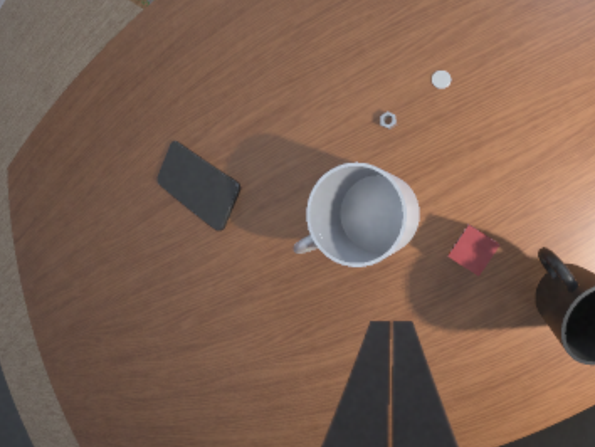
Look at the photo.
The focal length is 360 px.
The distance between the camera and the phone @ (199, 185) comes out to 472 mm.
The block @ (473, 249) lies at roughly 303 mm from the camera.
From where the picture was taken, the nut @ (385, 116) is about 362 mm away.
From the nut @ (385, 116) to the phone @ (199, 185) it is 258 mm.
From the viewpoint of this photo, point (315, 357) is 416 mm away.
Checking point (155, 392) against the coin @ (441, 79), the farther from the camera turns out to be point (155, 392).
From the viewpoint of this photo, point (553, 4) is 273 mm away.
